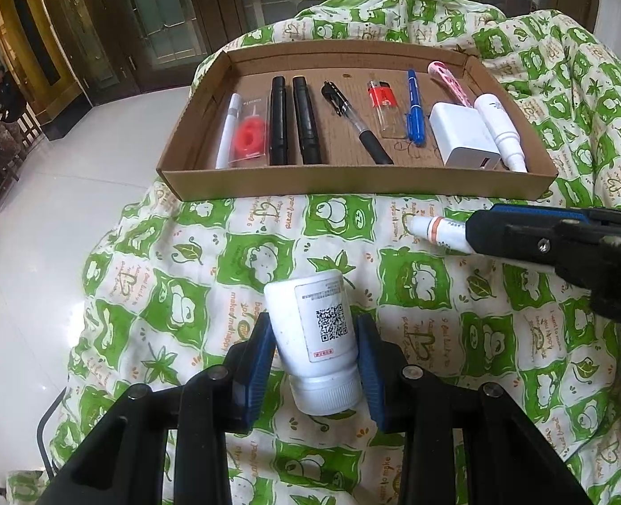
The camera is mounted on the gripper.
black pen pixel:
(356, 123)
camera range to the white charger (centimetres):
17
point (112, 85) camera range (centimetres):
134
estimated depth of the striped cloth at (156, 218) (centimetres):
striped cloth not found
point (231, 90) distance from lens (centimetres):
25
